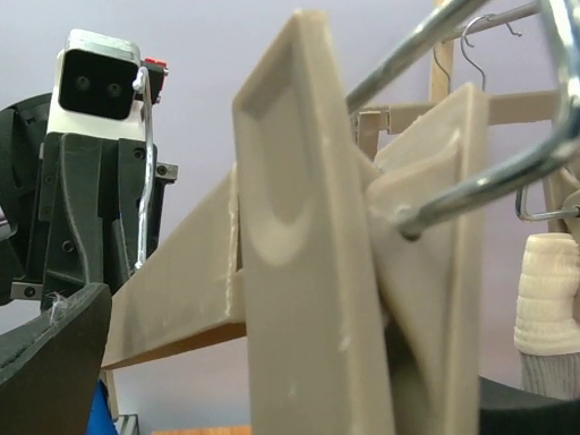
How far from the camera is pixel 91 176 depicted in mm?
246

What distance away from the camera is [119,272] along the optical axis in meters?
0.21

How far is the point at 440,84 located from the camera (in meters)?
0.62

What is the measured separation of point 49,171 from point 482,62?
639mm

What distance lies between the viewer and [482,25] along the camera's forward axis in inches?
19.70

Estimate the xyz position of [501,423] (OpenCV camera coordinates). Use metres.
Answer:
(0.020, 0.020, 0.049)

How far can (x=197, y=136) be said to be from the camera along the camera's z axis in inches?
26.81

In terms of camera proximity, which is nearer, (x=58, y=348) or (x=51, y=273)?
(x=58, y=348)

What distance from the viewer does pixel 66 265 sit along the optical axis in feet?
0.80

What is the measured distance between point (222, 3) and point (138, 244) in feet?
1.65

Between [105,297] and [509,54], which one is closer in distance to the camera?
[105,297]

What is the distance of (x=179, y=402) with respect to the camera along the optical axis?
2.542ft

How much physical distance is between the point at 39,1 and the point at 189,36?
0.662 feet

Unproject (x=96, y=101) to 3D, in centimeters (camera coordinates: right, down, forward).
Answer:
(-11.2, -6.8, 27.3)

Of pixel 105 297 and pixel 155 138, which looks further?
pixel 155 138

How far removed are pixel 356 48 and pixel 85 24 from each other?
36.4 cm

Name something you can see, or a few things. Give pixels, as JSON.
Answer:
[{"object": "clip", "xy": [318, 304]}]

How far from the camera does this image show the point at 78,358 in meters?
0.11
